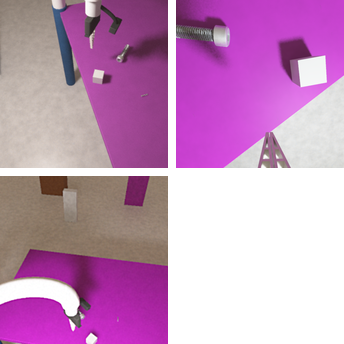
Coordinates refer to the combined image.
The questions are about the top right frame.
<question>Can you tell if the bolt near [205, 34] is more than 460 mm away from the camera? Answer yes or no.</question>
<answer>no</answer>
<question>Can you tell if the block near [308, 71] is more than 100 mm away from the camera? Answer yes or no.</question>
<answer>yes</answer>
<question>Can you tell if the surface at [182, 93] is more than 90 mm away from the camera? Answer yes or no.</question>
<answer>yes</answer>
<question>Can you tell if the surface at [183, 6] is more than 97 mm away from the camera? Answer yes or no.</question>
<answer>yes</answer>
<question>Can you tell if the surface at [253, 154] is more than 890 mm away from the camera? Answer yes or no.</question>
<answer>yes</answer>
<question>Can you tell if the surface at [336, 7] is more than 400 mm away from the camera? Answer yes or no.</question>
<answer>no</answer>
